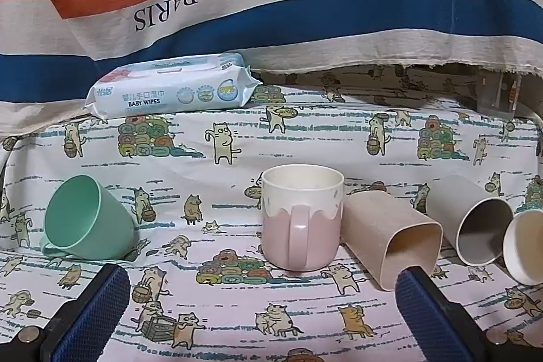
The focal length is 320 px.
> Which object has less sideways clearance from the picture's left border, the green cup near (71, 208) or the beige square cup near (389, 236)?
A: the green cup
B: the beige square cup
A
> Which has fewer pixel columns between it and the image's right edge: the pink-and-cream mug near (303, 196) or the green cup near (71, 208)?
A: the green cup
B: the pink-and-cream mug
B
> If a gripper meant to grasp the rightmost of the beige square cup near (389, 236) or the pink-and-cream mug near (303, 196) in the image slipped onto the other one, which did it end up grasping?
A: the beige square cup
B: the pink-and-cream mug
B
